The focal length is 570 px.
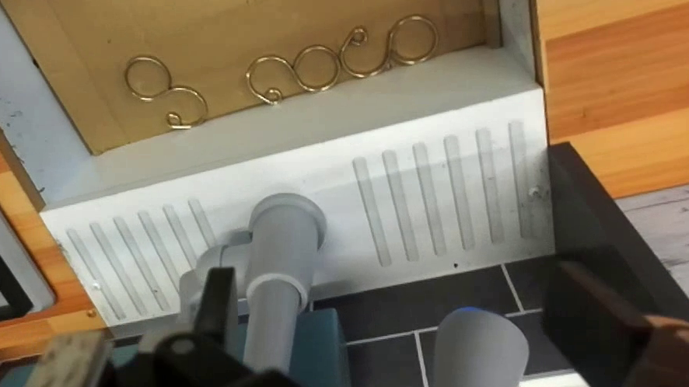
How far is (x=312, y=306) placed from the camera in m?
0.409

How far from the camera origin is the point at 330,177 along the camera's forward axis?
371 millimetres

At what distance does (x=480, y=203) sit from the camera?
0.380 m

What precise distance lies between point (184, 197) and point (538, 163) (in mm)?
230

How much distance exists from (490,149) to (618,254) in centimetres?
11.4

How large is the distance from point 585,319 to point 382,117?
0.808 feet

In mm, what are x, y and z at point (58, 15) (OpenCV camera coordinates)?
(-211, -131, 414)

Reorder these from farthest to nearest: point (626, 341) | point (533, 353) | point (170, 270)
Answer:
point (170, 270) > point (533, 353) > point (626, 341)

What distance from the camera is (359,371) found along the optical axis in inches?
13.41

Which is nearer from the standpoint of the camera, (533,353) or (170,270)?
(533,353)

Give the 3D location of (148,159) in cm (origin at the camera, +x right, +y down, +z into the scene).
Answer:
(-14.8, -2.6, 42.4)

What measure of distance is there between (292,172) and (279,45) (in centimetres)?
12.7

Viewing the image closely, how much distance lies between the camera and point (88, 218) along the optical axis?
38.6 cm

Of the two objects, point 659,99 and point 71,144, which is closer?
point 659,99

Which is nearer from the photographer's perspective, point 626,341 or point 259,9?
point 626,341

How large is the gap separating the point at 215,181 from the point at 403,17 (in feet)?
0.616

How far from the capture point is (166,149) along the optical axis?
1.426 ft

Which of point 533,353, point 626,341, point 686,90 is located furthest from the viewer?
point 686,90

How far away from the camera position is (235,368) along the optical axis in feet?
0.329

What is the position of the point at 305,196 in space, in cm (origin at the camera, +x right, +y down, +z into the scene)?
(-2.6, 0.2, 37.7)

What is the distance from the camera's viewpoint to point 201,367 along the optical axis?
0.103 metres

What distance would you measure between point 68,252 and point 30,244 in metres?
0.026

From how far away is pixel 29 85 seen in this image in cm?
41.5
